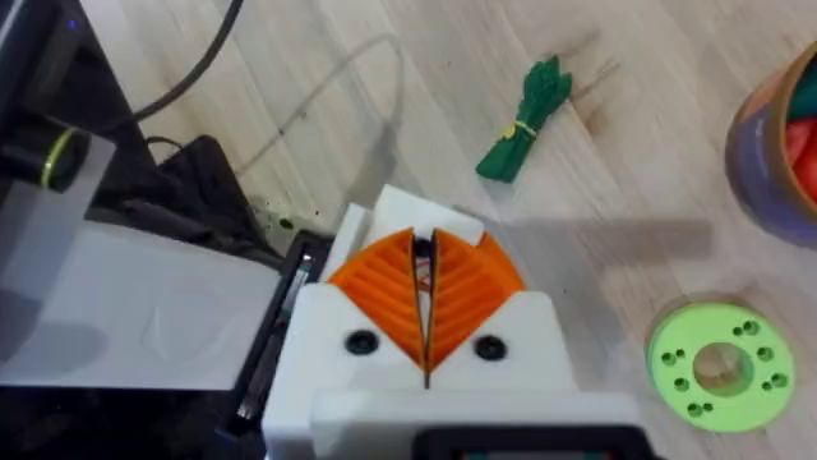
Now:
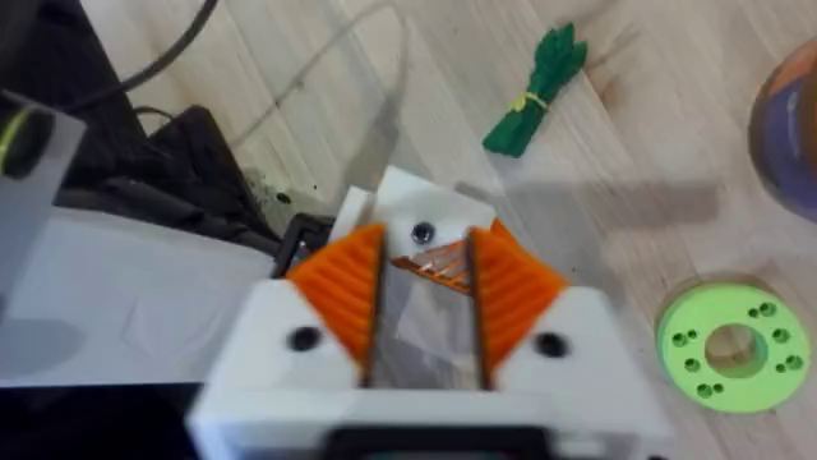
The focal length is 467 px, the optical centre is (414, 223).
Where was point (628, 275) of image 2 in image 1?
[617, 295]
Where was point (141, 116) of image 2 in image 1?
[151, 146]
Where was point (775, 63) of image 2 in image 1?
[746, 92]
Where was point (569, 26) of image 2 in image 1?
[554, 58]
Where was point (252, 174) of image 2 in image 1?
[256, 201]
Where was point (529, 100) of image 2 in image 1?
[518, 128]
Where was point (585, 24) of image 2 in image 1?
[569, 56]
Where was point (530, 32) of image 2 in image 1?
[518, 64]
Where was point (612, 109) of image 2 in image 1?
[596, 135]
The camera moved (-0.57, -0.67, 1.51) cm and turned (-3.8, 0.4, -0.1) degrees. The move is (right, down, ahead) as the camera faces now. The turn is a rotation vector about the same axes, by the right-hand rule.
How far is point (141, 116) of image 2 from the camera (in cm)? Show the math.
Same point in image 1: (151, 146)
Lens distortion: small
With the camera's turn undone = (151, 146) rotated by (3.8, -0.4, 0.1) degrees = (143, 113)
Shift in y = 113 - 116 = -3 px, too small to triangulate
Estimated depth ~ 43.8 cm
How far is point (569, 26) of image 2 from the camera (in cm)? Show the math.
Same point in image 1: (554, 58)
Lens distortion: small
With the camera's turn undone = (554, 58) rotated by (3.8, -0.4, 0.1) degrees = (554, 23)
Shift in x = 554 - 569 = -15 px
Pixels from centre = 554 - 414 = 140 px
Depth = (focal length * move right - pixels from centre * move ahead) / shift = (467 * (-0.57) - 140 * 1.51) / (-15) = (-266.19 - 211.4) / (-15) = -477.59 / (-15) = 31.8 cm
